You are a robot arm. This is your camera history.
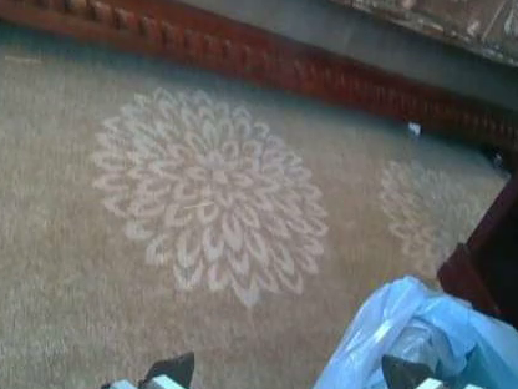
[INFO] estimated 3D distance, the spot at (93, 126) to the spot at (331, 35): 50 cm
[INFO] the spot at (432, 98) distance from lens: 104 cm
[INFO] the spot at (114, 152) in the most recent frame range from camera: 71 cm
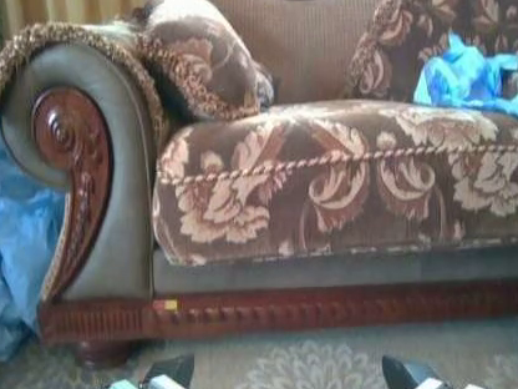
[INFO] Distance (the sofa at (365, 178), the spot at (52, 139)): 66 cm
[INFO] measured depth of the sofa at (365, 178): 88 cm
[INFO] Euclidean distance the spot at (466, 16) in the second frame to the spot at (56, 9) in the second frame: 173 cm
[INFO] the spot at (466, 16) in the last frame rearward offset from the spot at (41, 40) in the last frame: 67 cm
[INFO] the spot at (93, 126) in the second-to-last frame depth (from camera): 73 cm
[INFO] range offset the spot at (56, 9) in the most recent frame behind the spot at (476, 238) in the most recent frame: 98 cm
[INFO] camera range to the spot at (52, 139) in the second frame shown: 86 cm
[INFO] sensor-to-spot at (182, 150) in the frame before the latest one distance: 78 cm
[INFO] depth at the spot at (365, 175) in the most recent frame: 88 cm
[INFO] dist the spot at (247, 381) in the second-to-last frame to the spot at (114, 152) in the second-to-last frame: 38 cm
